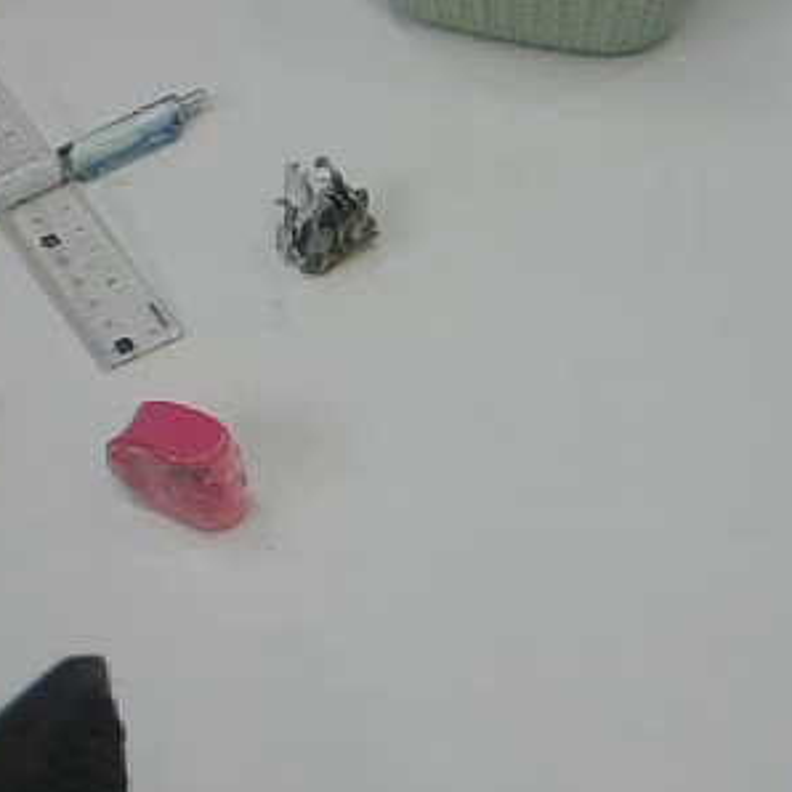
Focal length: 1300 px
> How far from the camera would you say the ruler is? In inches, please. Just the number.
17.1
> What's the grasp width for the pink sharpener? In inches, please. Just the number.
1.5
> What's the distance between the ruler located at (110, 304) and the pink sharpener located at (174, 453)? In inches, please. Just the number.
3.8
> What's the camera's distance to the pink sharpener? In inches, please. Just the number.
14.2
